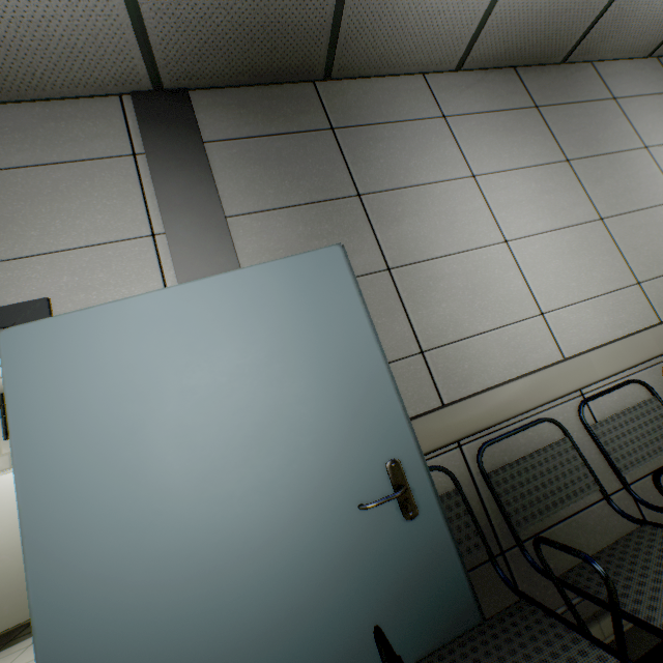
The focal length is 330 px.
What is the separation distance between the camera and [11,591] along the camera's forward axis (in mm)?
3938

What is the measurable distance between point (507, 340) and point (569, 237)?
918 millimetres

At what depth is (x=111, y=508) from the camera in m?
1.19

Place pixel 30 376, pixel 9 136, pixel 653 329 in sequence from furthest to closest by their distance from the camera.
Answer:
pixel 653 329
pixel 9 136
pixel 30 376

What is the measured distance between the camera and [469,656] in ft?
3.52

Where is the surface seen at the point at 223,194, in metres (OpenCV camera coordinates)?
(-0.58, -0.73, 1.77)

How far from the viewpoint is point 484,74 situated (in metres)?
2.45

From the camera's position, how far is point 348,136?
6.70 feet

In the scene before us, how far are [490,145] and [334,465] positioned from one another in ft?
7.51

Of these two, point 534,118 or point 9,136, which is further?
point 534,118

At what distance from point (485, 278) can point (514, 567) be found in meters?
1.45

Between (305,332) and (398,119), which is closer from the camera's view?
(305,332)

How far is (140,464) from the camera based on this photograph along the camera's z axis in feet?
4.04

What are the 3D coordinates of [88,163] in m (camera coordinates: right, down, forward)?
(-1.23, -0.85, 1.67)

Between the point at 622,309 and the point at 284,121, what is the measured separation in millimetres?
2365

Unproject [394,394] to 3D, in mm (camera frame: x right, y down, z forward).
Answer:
(264, 264, 1398)

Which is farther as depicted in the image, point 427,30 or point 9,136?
point 427,30

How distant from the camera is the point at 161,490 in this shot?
1.22 m

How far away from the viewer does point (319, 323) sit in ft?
4.74

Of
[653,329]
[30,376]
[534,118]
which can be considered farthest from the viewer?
[534,118]

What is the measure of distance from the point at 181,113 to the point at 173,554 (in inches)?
83.1

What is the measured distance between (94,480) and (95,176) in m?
1.43

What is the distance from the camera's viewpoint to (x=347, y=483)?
4.23 feet
